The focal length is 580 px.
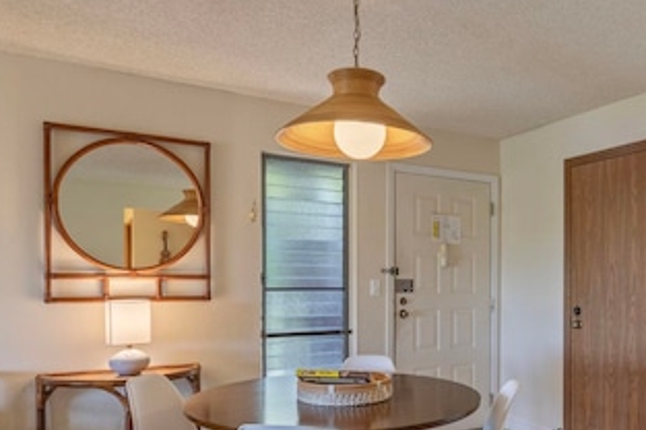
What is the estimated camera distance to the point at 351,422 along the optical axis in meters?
1.78

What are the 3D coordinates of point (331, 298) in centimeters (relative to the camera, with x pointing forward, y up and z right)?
(403, -59, 7)

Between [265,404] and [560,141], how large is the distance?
2951 millimetres

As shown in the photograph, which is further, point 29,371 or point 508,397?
point 29,371

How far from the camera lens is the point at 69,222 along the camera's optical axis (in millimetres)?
3448

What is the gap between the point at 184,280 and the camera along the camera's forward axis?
142 inches

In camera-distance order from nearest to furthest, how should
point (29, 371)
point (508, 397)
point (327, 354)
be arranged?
point (508, 397) < point (29, 371) < point (327, 354)

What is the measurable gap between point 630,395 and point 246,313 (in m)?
2.46

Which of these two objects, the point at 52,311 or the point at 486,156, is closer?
the point at 52,311

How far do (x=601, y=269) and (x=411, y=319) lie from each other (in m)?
1.39

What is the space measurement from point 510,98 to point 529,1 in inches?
49.4

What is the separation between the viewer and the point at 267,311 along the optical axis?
383 cm

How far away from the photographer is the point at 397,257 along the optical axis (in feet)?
13.7

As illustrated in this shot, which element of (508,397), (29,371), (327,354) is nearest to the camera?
(508,397)

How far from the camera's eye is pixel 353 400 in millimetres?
2060

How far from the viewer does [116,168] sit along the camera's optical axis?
11.7ft

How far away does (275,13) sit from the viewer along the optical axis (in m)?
2.75

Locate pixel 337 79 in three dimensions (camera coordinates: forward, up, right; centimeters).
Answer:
(211, 45, 7)

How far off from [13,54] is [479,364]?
137 inches

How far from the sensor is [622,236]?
11.3ft

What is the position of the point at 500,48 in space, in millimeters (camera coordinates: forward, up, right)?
(2937, 814, 896)

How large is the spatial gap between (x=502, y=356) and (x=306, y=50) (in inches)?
109
